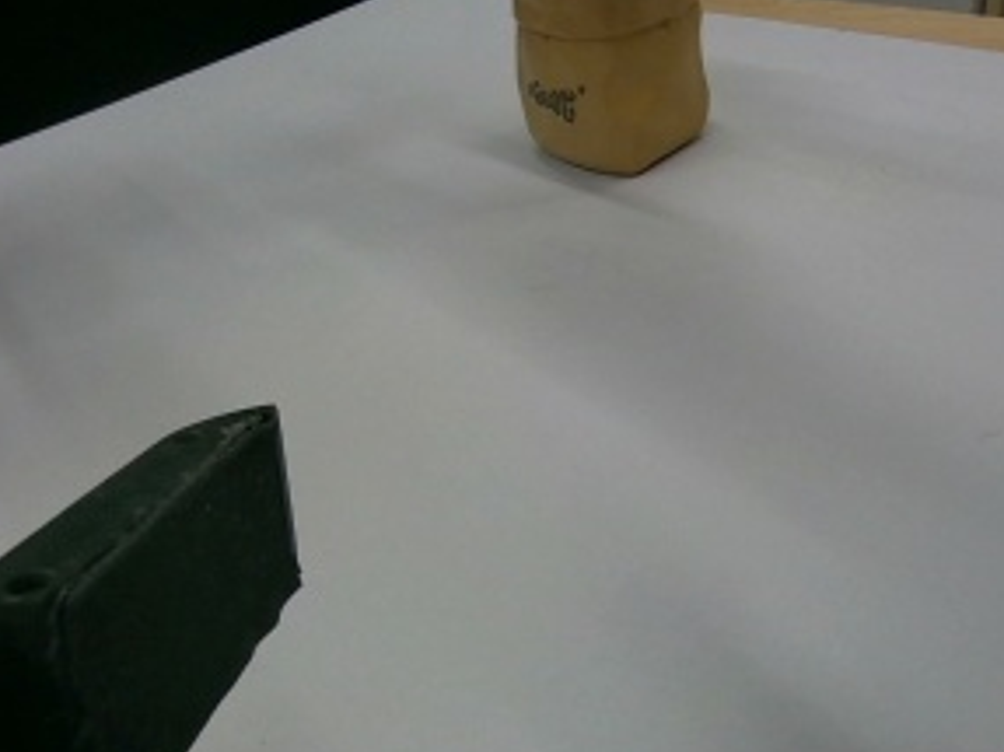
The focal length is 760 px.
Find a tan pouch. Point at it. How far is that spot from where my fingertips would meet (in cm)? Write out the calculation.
Where the fingertips would meet: at (650, 425), depth ~ 11.2 cm
Tan pouch: at (613, 92), depth ~ 29.9 cm
Forward = object depth - fingertip depth = 29.9 - 11.2 = 18.7 cm
Right of the fingertips ~ 0.1 cm
Down from the fingertips ~ -12.0 cm
Straight-line distance = sqrt(forward**2 + right**2 + down**2) = sqrt(18.7**2 + 0.1**2 + (-12.0)**2) = 22.2 cm
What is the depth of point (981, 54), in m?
0.35
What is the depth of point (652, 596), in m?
0.17
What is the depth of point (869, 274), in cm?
24.5
